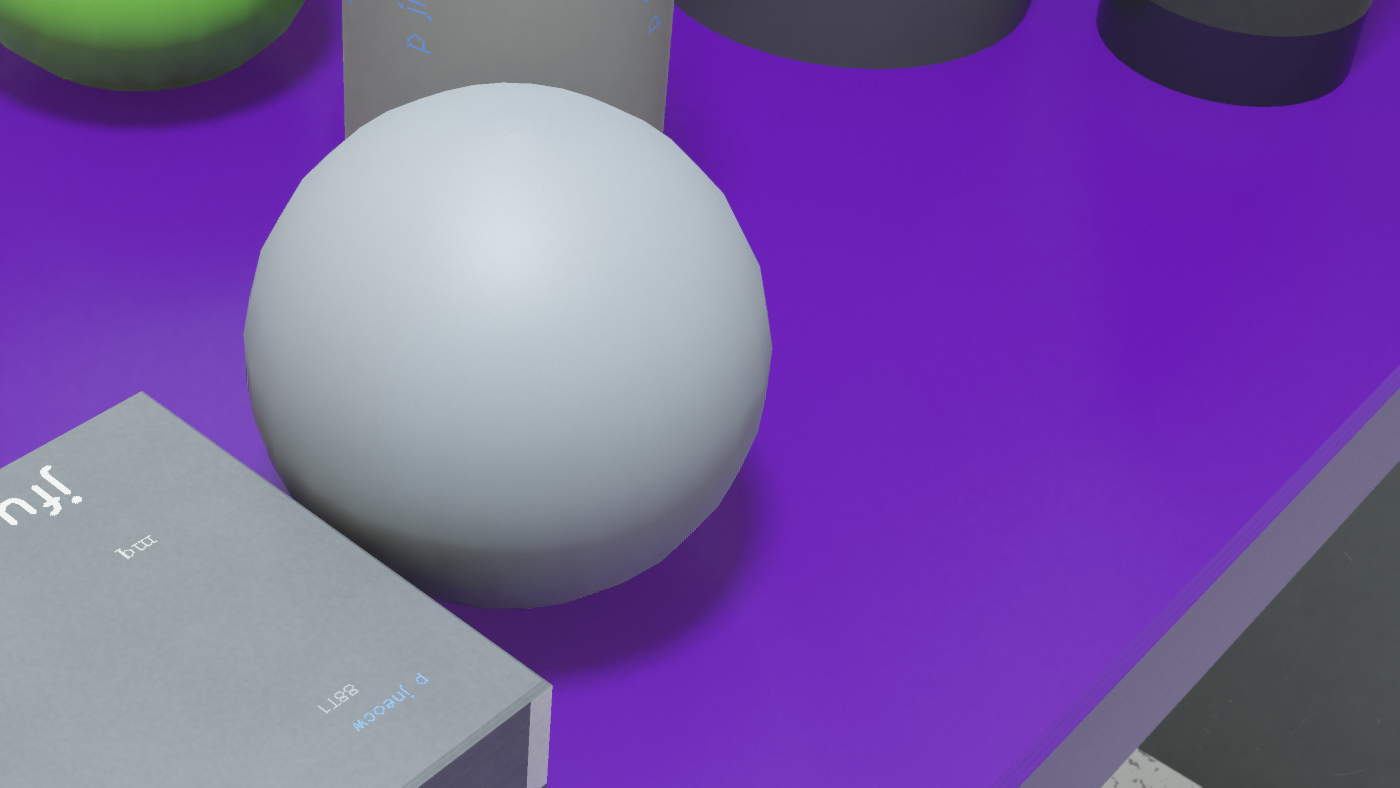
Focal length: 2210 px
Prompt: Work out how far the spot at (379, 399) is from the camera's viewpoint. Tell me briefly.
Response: Maybe 253 millimetres.

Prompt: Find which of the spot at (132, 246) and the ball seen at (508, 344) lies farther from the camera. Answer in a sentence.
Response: I think the spot at (132, 246).

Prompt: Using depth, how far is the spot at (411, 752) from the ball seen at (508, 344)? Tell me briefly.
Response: Best guess: 47 millimetres.

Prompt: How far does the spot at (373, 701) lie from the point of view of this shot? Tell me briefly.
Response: 243 millimetres.

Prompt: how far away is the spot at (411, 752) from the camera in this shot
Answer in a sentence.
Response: That's 237 millimetres.

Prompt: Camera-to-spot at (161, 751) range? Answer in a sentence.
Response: I'd estimate 235 millimetres.

